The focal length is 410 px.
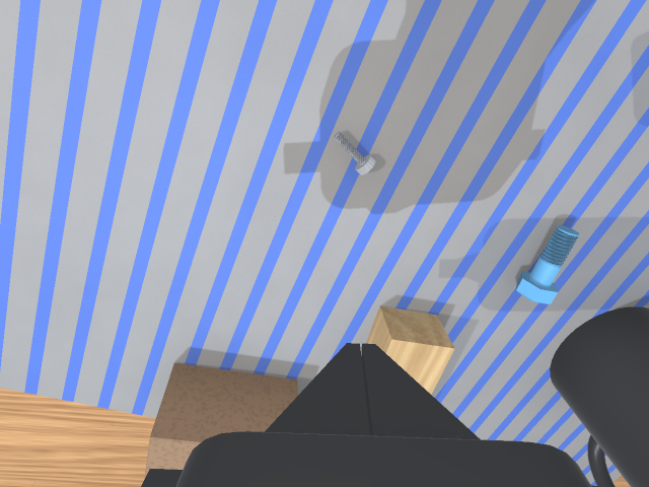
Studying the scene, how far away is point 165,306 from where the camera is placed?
0.224m

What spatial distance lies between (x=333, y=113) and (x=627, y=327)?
0.703ft

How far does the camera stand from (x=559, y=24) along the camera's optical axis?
6.90 inches

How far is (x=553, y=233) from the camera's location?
0.217 meters

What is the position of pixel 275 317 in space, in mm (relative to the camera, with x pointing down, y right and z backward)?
(42, -28, -234)

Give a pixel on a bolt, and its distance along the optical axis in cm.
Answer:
(356, 155), 18.8 cm

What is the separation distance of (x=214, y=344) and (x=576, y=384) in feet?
0.724

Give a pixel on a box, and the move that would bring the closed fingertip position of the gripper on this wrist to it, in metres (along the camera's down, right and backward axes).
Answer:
[212,410], offset (0.052, -0.074, -0.072)

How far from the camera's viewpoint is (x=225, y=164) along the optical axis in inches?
7.50

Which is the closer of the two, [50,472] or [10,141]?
[10,141]

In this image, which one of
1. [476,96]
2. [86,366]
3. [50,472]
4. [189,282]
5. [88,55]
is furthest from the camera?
[50,472]

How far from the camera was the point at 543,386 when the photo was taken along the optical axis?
281 millimetres

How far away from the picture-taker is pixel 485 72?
182 mm

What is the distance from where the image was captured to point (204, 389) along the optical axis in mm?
231

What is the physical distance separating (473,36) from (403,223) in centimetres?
9.1

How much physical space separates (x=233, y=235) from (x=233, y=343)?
0.071 metres

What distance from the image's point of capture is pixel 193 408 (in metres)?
0.218

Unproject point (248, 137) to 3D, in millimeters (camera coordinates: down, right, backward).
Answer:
(-49, -35, -186)

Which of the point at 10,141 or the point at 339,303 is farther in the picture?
the point at 339,303
